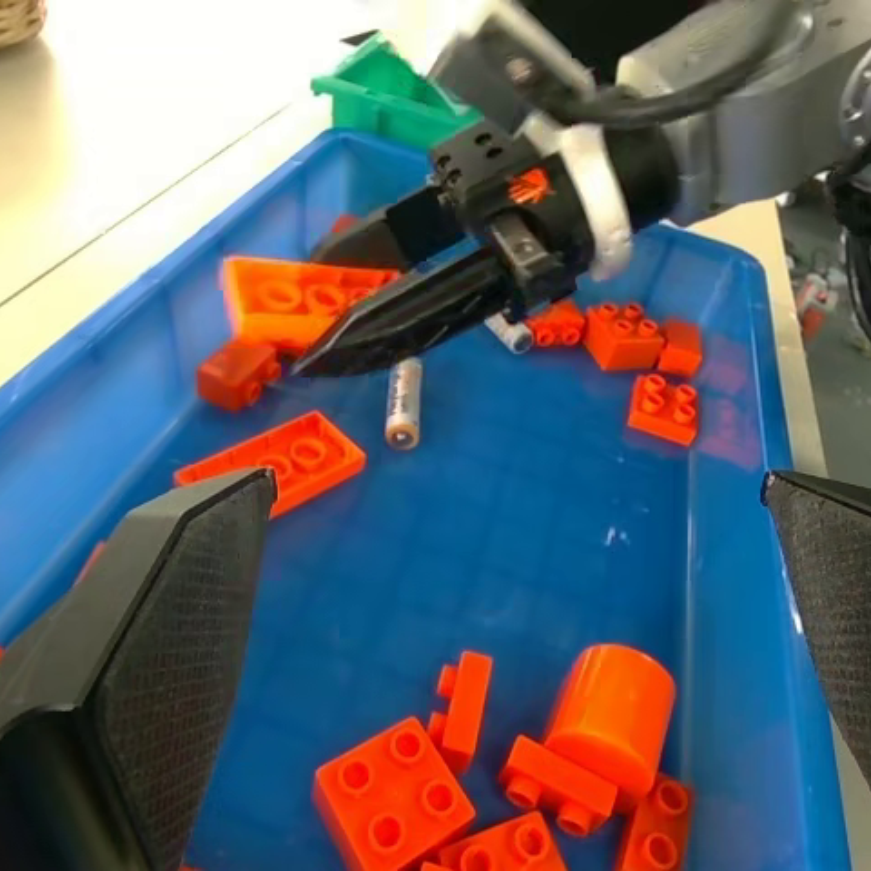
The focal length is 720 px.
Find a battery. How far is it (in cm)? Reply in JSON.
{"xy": [405, 391], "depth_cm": 28.1}
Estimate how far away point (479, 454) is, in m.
0.286
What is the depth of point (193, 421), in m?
0.267
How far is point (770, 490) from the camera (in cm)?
10.5
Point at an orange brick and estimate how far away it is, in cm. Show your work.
Position in the image: (389, 799)
Edge pixels: (333, 835), (448, 770)
Size in the image = sqrt((448 - 333)^2 + (835 - 770)^2) = 132 px
Actual size ≈ 3.1 cm
Distance = focal length * actual size / size in the image = 720 * 3.1 / 132 = 16.9 cm
